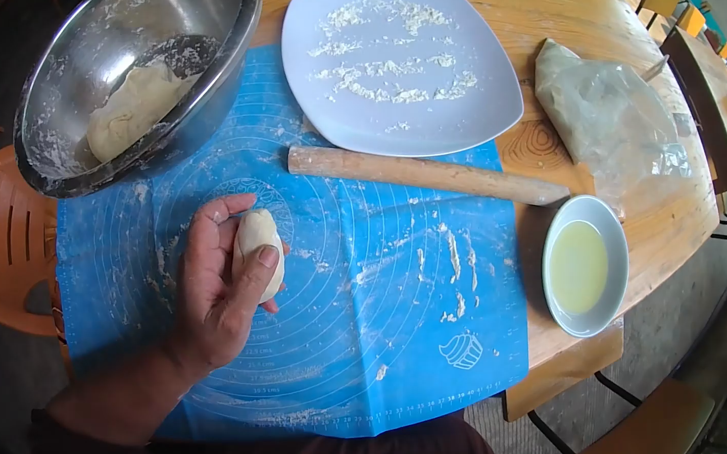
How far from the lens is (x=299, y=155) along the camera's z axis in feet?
0.812

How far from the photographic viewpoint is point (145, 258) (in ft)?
0.802

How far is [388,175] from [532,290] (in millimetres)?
181

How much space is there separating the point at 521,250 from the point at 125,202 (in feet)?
1.297

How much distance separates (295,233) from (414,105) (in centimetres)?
16.4

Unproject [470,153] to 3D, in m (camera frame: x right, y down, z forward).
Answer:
(0.104, -0.070, 0.285)

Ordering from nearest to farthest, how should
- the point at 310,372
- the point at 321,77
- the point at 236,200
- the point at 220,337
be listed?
the point at 220,337
the point at 236,200
the point at 310,372
the point at 321,77

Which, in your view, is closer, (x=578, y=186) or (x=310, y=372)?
(x=310, y=372)

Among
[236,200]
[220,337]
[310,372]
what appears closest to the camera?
[220,337]

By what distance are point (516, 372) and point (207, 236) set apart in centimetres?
30.3

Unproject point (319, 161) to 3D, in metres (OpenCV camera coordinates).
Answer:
(-0.035, -0.053, 0.250)

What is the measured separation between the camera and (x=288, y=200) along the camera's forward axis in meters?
0.263

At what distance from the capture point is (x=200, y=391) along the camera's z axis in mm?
233

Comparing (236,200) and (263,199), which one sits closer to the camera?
(236,200)

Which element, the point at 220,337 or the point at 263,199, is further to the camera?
the point at 263,199

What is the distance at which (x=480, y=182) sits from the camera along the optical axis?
0.258 m

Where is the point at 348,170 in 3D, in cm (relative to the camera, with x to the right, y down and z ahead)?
(-1.1, -4.6, 25.2)

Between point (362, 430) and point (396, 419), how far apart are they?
0.107 ft

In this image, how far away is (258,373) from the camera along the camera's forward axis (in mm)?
244

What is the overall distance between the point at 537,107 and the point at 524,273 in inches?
7.24

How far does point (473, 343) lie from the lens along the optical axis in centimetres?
26.1

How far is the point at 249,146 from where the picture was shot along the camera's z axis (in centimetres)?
26.8

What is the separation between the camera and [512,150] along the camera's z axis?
0.953ft
